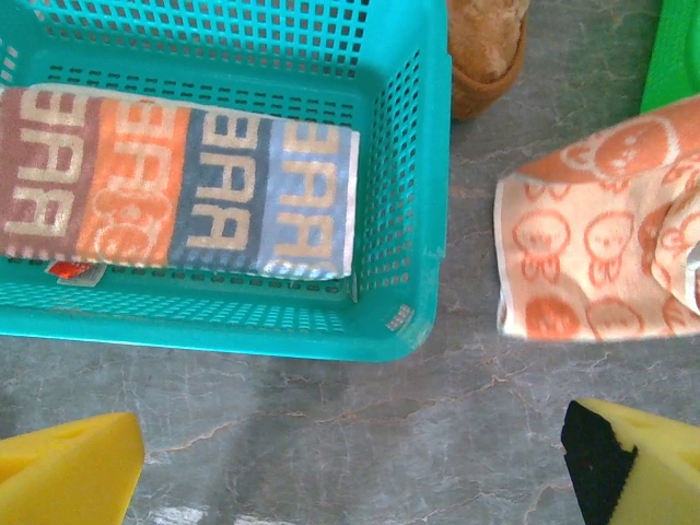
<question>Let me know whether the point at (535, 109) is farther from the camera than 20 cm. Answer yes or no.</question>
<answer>Yes</answer>
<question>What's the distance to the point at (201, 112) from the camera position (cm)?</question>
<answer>The depth is 32.1 cm.</answer>
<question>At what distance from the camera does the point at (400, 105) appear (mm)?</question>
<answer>Around 312 mm.</answer>
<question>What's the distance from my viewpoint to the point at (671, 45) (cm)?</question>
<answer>38.5 cm or so.</answer>
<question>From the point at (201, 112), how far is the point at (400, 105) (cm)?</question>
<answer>I get 14.8 cm.</answer>
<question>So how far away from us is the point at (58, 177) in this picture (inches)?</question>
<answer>Looks like 12.0 in.</answer>
